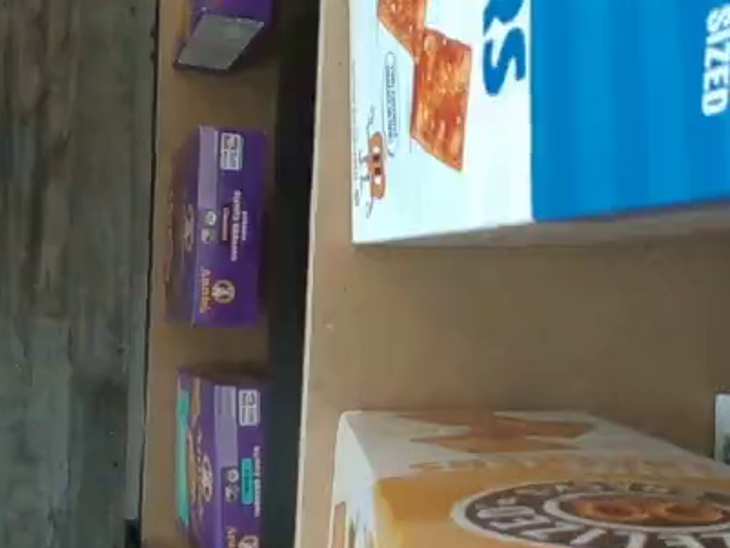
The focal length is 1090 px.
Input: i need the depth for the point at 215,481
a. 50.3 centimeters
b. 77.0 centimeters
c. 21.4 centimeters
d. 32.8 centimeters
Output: b
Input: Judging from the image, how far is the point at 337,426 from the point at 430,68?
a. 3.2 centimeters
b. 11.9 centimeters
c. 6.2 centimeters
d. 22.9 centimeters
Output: b
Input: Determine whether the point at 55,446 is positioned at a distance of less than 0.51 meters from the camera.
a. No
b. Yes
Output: a
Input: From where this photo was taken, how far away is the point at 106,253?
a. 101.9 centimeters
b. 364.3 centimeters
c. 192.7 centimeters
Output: a
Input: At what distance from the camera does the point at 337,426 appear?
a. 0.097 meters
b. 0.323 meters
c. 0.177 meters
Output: b
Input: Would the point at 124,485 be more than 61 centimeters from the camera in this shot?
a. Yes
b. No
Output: a
